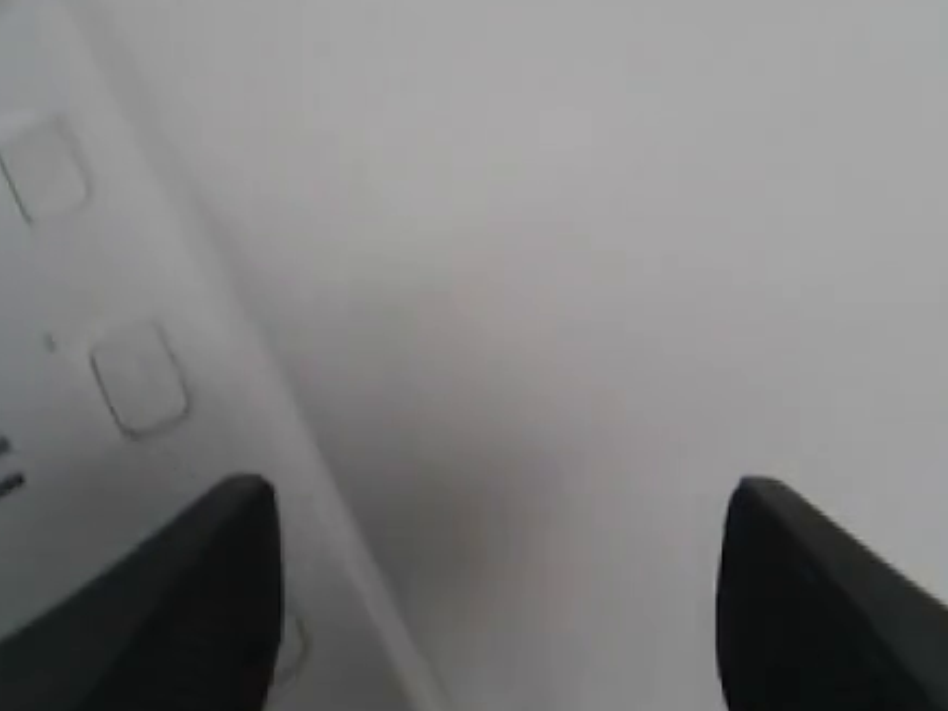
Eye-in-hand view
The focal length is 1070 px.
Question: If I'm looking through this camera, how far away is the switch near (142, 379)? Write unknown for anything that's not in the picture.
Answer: 16 centimeters

